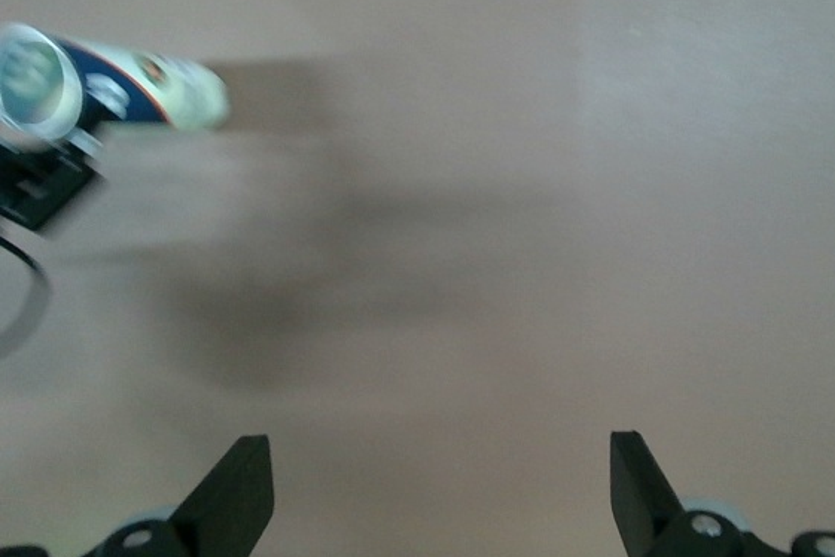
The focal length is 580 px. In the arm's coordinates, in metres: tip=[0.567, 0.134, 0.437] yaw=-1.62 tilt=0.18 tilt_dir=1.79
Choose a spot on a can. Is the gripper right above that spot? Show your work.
Can: pixel (112, 90)
Where the gripper would land: (537, 222)
Offset right in the picture ≈ -0.326 m
Offset up in the picture ≈ 0.128 m
Picture right, in the arm's axes = (cos(yaw), sin(yaw)) = (cos(-1.62), sin(-1.62)) = (-0.049, -0.999)
Picture up, in the arm's axes = (-sin(yaw), cos(yaw)) = (0.999, -0.049)
Move = offset right × picture right + offset up × picture up = -0.326 × (-0.049, -0.999) + 0.128 × (0.999, -0.049) = (0.144, 0.319) m
New position = tip + move = (0.567, 0.134) + (0.144, 0.319) = (0.711, 0.453) m
Length of the move = √(0.144² + 0.319²) = 0.350 m
Lined up (within 0.02 m)? 0.350 ≥ 0.02, so no
